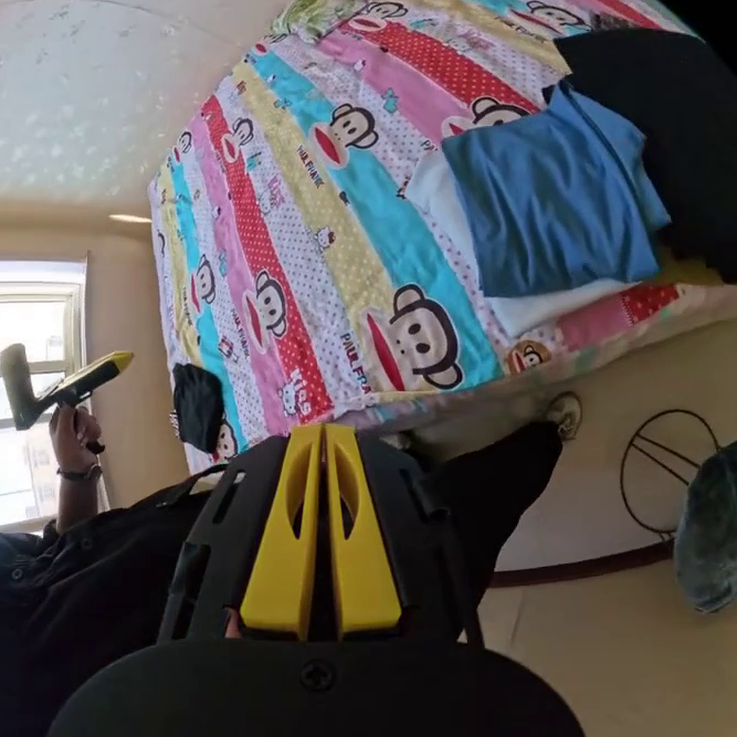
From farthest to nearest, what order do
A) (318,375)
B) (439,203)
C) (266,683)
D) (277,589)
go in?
(318,375), (439,203), (277,589), (266,683)

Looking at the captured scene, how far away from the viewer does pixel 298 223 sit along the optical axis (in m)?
0.672

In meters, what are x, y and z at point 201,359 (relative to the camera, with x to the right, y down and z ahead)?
(-0.533, -0.047, 0.900)

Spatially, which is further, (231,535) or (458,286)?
(458,286)

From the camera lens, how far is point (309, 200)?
657 millimetres

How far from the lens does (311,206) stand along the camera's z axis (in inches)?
25.76

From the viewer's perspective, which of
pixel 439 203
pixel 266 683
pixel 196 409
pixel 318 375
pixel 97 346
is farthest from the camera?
pixel 97 346

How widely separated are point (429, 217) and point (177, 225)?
116.4 cm

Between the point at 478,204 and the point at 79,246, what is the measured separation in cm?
230.3

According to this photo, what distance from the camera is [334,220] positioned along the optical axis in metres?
0.613

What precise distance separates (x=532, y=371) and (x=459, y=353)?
11.2 cm

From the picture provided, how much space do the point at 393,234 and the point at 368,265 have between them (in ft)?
0.237

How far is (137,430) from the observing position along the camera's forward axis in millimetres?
1167

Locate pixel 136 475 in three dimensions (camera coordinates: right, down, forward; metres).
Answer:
(-1.049, 0.444, 1.061)

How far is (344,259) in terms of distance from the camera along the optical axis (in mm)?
592

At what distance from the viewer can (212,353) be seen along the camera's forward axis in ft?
2.837

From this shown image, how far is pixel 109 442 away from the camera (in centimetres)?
104.3

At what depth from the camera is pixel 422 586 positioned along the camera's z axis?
0.187 ft

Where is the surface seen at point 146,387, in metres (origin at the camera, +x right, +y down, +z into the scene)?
(-1.132, 0.047, 1.310)

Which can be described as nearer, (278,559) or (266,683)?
(266,683)

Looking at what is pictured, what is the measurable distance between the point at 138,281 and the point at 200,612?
220.1 cm

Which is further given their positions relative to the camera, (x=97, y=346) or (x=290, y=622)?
(x=97, y=346)

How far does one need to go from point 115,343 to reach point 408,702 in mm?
1916
